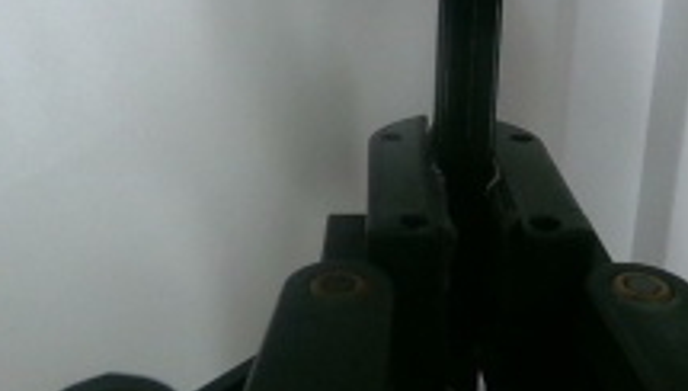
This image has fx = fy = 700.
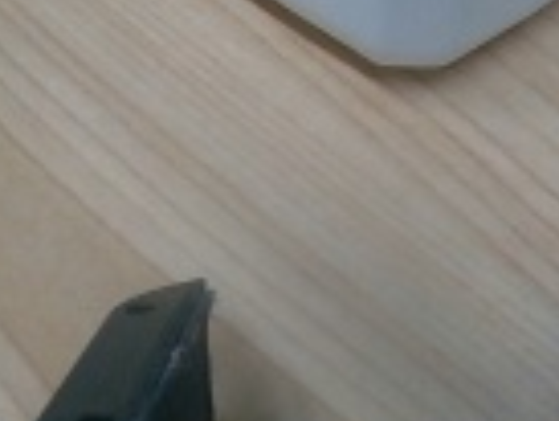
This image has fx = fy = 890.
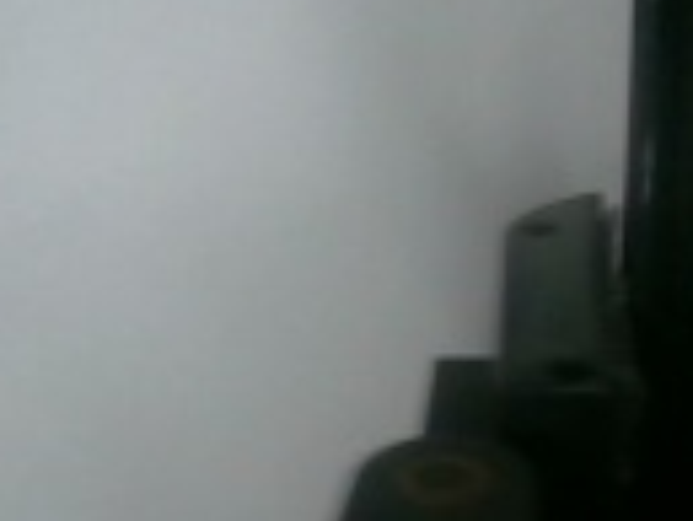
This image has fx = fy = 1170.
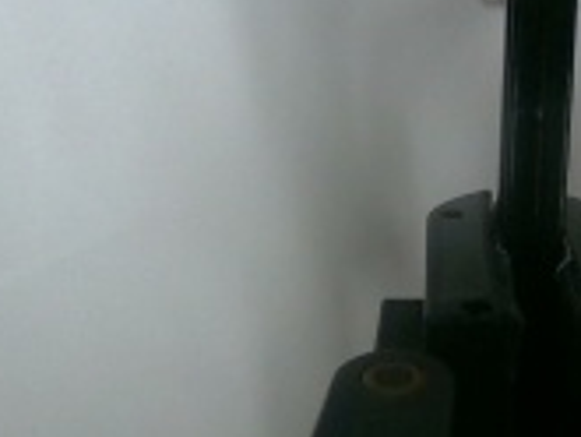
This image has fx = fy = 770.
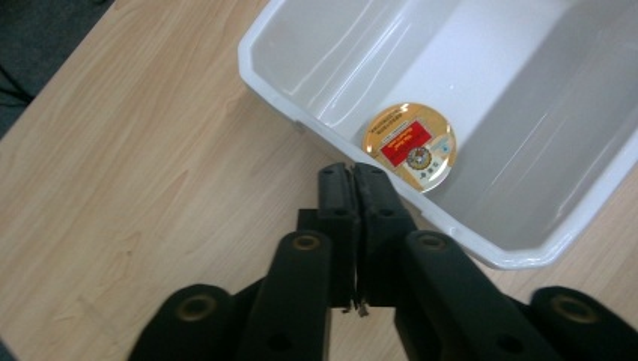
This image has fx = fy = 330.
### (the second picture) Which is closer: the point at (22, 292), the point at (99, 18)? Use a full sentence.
Looking at the point at (22, 292) and the point at (99, 18), what sits nearer the lens is the point at (22, 292).

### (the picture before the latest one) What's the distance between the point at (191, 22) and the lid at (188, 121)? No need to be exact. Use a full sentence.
The vector from the point at (191, 22) to the lid at (188, 121) has a length of 23 mm.

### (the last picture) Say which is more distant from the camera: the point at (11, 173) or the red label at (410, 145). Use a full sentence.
From the camera's viewpoint, the farther of the point at (11, 173) and the red label at (410, 145) is the point at (11, 173).

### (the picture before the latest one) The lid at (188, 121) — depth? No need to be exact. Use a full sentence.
The camera sees the lid at (188, 121) at a depth of 191 mm.

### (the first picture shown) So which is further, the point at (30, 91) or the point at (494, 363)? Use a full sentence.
Of the point at (30, 91) and the point at (494, 363), the one with the larger depth is the point at (30, 91).

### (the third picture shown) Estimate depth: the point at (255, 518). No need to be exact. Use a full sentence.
Relative to the camera, the point at (255, 518) sits at a depth of 153 mm.

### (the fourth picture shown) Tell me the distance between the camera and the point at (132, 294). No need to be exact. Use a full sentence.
The point at (132, 294) lies at roughly 203 mm from the camera.

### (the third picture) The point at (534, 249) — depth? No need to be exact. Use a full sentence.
The camera is separated from the point at (534, 249) by 100 mm.

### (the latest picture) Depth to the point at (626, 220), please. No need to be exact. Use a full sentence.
Along the camera's viewing axis, the point at (626, 220) is 239 mm out.

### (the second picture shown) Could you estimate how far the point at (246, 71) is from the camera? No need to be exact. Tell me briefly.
The point at (246, 71) sits 145 mm from the camera.

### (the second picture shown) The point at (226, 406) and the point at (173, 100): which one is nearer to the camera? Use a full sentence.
Depth-wise, of the point at (226, 406) and the point at (173, 100), the nearer is the point at (226, 406).

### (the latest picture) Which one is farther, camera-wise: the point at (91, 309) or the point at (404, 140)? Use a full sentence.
In terms of distance to the camera, between the point at (91, 309) and the point at (404, 140) the larger belongs to the point at (91, 309).

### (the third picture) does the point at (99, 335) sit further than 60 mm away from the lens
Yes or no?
yes

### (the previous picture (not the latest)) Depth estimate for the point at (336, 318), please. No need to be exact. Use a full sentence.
From where the picture was taken, the point at (336, 318) is about 204 mm away.

